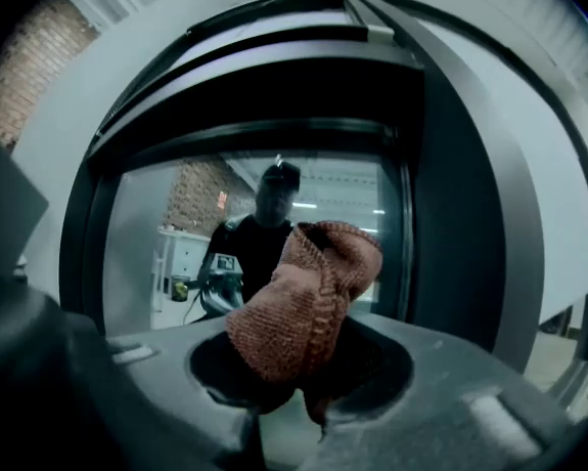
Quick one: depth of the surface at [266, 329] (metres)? The surface at [266, 329] sits about 0.067 m away.
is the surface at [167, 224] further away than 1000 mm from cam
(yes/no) yes
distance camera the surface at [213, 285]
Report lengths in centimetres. Looks like 39.1 cm.
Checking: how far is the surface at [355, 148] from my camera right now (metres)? Roughly 0.222 m.
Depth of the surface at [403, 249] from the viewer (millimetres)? Approximately 149 mm.
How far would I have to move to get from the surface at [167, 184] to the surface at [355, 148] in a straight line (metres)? They're about 0.886 m apart.
